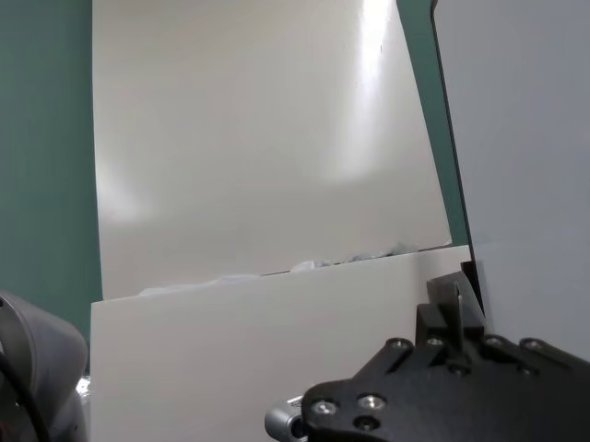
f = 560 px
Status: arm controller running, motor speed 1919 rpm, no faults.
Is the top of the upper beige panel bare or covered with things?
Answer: Bare, apart from its lower edge
Is it point (x=268, y=365) or the grey rounded casing at (x=36, y=369) that's farther from the camera?
Answer: point (x=268, y=365)
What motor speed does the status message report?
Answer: The reported motor speed is 1919 rpm.
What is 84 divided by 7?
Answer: 12
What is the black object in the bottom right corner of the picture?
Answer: It is part of a black robot gripper with screws in it.
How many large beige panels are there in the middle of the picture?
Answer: There are two large beige panels.
